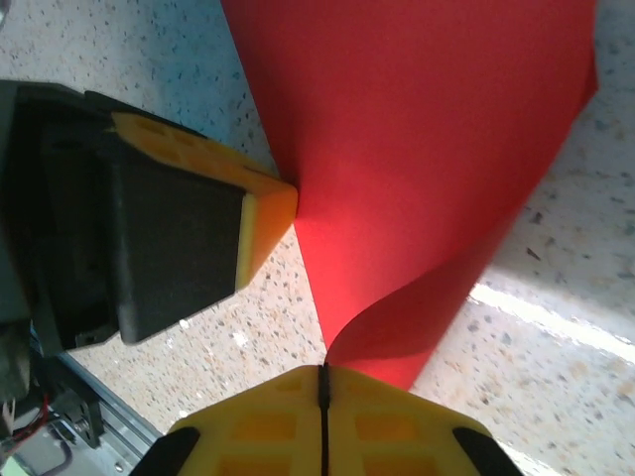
(1) How far from the camera would you say pixel (x=228, y=111) is?
[A] 29.2 cm [B] 57.5 cm [C] 7.5 cm [D] 14.9 cm
Solution: D
(2) Estimate the true distance between pixel (x=291, y=270) and pixel (x=144, y=65).
[A] 10.9 cm [B] 18.2 cm
Solution: A
(3) How far does pixel (x=535, y=365) sit from pixel (x=228, y=111)?
[A] 13.6 cm [B] 26.0 cm [C] 7.1 cm [D] 3.7 cm
Solution: A
(4) Distance of pixel (x=535, y=365) from the lens?
[A] 11.5 cm [B] 19.4 cm
Solution: A
(5) How far away does pixel (x=289, y=174) sit from the point where this was shot?
[A] 14.0 cm [B] 5.4 cm [C] 3.3 cm [D] 8.7 cm
Solution: A
(6) What distance is pixel (x=209, y=411) from the camera at?
[A] 13.5 cm [B] 6.8 cm
Solution: B
(7) Estimate the camera's range to pixel (x=144, y=65).
[A] 16.6 cm [B] 2.3 cm [C] 4.4 cm [D] 8.6 cm
Solution: A
